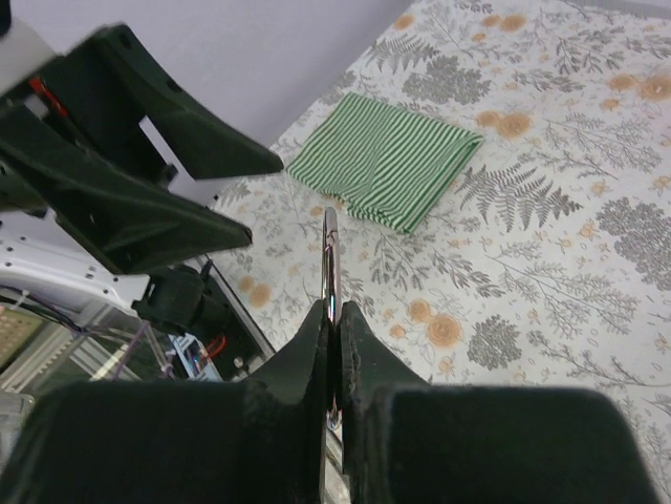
Find the distance between the spot at (393, 87) and the camera. Answer in cm. Answer in JSON. Answer: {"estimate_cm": 72.1}
the depth at the spot at (233, 110)? Answer in cm. Answer in JSON. Answer: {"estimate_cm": 78.5}
Need depth of the spot at (154, 45) from the camera. Answer in cm. Answer in JSON. Answer: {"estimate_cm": 65.0}
Where along the depth axis is the spot at (421, 252), counting from the camera? Answer in cm. Answer in JSON. Answer: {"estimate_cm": 55.2}
